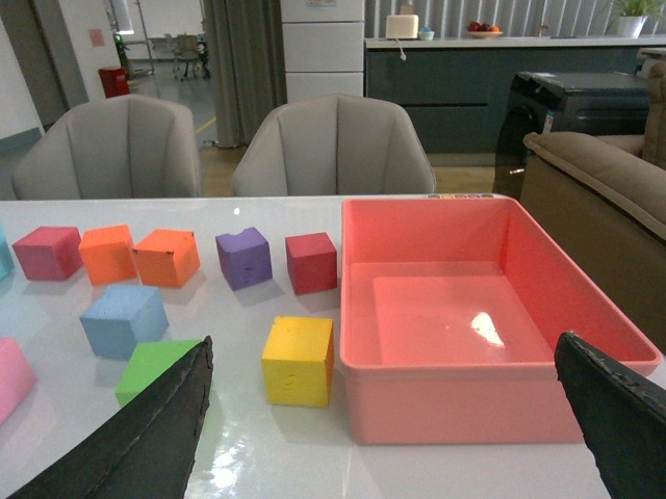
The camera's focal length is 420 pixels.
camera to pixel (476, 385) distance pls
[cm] 32.0cm.
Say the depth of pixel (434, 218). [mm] 595mm.
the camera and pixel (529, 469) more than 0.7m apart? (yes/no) No.
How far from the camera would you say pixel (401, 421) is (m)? 0.343m.
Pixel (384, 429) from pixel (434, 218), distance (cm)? 33.2cm.
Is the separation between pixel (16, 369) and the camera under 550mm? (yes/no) Yes.
